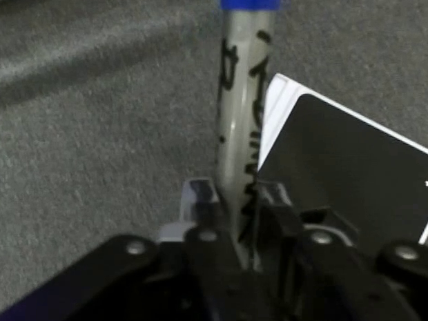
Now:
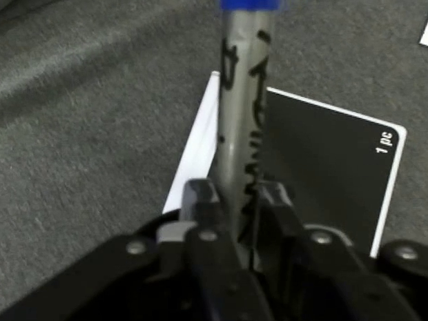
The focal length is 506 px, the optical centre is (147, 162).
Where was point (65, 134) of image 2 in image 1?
[116, 110]
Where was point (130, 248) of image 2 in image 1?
on the gripper
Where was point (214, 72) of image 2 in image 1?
[276, 73]
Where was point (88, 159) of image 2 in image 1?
[136, 140]
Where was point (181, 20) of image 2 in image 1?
hidden
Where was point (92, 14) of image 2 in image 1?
out of view
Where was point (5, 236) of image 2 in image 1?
[43, 203]
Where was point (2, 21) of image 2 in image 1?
out of view
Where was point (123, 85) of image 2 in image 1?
[182, 70]
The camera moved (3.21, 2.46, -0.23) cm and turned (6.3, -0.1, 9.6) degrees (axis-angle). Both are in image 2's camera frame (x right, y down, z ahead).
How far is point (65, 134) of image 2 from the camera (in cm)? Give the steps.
Same point in image 1: (116, 110)
Lens distortion: small
Without the rotation = (116, 110) rotated by (-6.3, 0.1, -9.6) degrees = (113, 171)
Shift in x = 113 - 65 = 48 px
Pixels from centre = 113 - 147 = -34 px
Depth = (focal length × move right - pixels from centre × move ahead) / shift = (506 × 3.21 - (-34) × (-0.23)) / 48 = (1624.26 - 7.82) / 48 = 1616.44 / 48 = 33.7 cm
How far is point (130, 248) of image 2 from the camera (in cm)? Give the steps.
Same point in image 1: it moves with the camera, so can't triangulate
Depth by eye ≈ 11.7 cm
